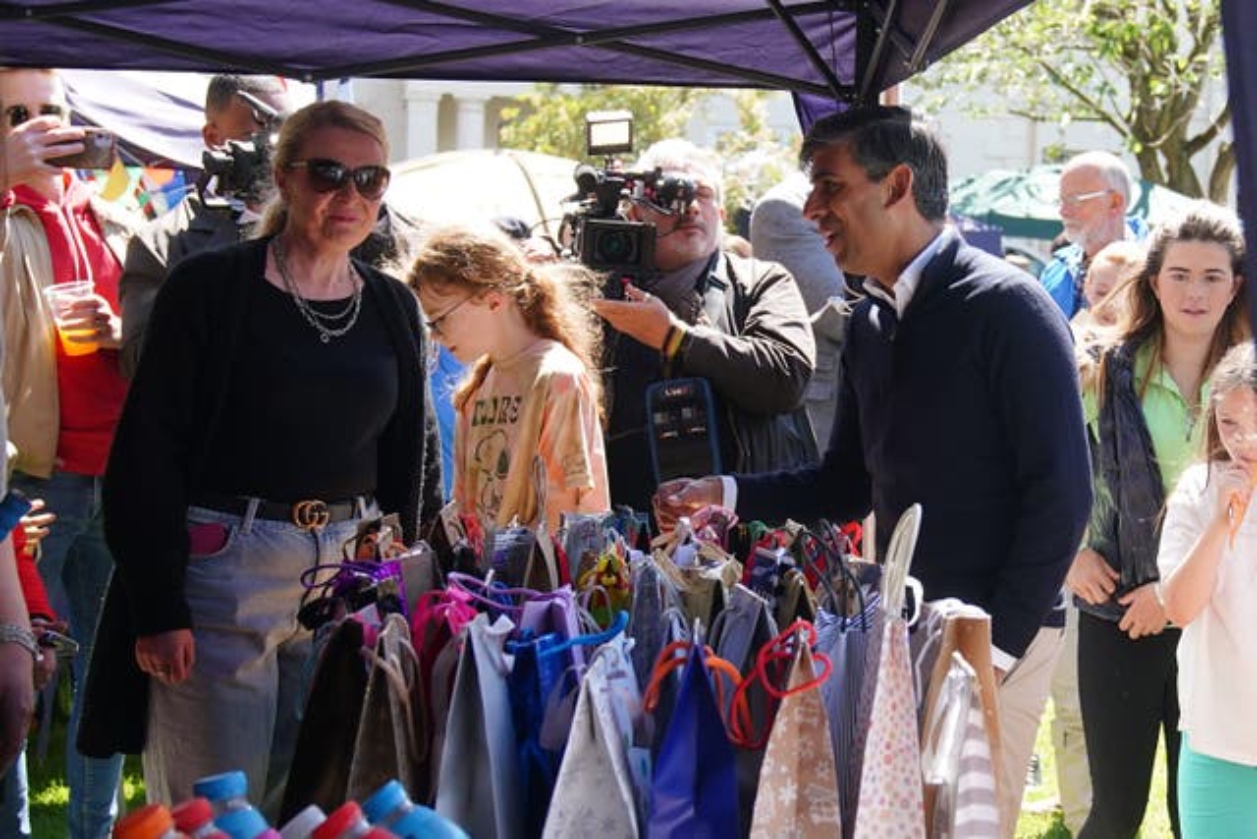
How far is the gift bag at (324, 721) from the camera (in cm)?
263.3
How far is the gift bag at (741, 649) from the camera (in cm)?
257.0
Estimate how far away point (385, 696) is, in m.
2.533
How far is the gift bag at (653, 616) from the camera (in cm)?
273.4
